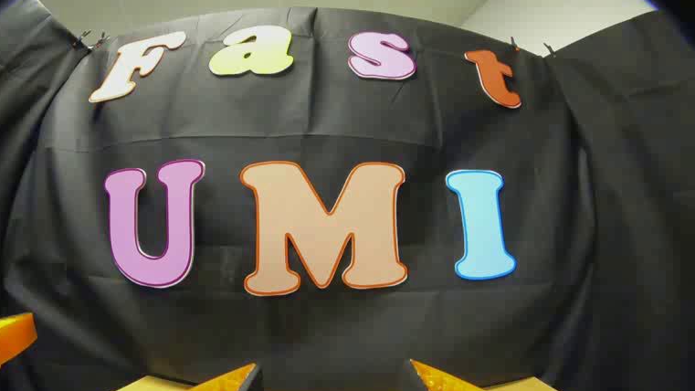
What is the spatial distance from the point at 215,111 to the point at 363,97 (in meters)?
0.38

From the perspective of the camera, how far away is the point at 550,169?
0.75 meters

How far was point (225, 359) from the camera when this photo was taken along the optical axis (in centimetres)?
53.6

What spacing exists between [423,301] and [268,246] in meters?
0.38

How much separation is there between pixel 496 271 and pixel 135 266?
2.867ft

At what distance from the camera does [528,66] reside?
35.00 inches

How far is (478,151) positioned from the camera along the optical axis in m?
0.75

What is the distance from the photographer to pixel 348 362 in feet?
1.82

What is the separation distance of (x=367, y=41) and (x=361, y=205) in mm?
597

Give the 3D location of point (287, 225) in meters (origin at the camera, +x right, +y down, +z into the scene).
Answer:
(-0.129, 0.071, 0.615)

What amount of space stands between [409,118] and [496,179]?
296 millimetres

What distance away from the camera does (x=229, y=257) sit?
1.922 ft

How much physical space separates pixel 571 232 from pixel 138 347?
1252mm

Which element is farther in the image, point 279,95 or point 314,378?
point 279,95

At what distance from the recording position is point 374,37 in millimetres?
813

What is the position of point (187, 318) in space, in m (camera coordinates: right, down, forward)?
(-0.366, 0.305, 0.539)

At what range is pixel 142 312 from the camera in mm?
506

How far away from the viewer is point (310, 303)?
0.59m

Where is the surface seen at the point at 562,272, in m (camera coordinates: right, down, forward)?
(0.629, 0.218, 0.656)

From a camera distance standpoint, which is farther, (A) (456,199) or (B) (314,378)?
(A) (456,199)
